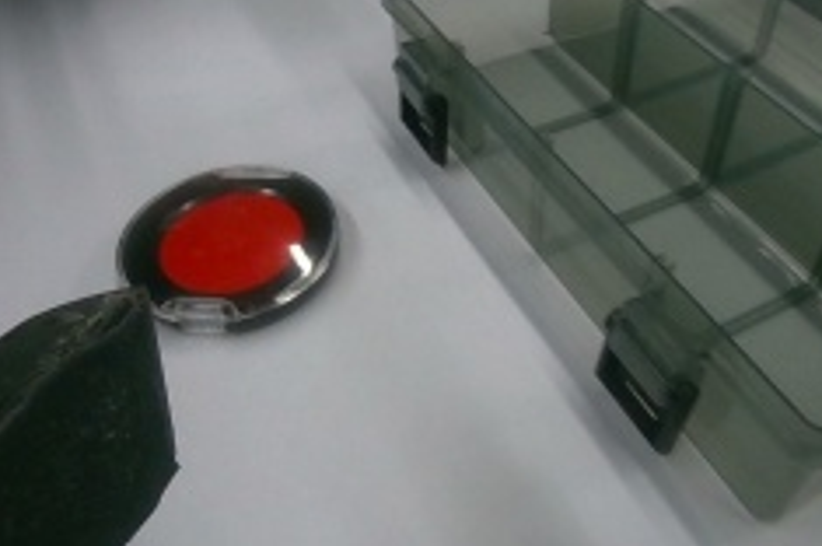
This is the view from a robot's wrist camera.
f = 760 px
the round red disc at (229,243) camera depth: 21.5 centimetres.
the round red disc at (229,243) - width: 3.9 centimetres.
